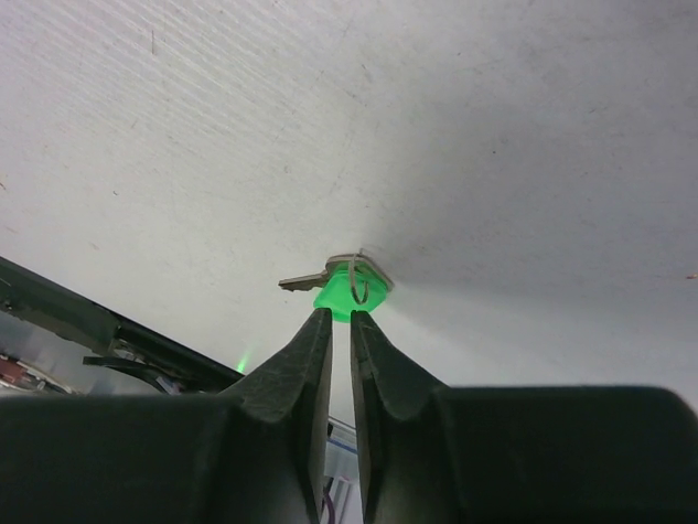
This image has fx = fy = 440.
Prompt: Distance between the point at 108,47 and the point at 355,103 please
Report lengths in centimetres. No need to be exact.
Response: Just about 7 centimetres.

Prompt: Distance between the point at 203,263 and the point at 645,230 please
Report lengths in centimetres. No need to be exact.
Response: Just about 17 centimetres.

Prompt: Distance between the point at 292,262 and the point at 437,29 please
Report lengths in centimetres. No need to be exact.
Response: Just about 11 centimetres.

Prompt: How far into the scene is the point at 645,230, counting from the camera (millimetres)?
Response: That's 108 millimetres.

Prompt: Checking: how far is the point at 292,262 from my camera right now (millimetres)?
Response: Maybe 172 millimetres.

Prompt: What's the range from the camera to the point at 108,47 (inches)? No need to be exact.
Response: 4 inches.

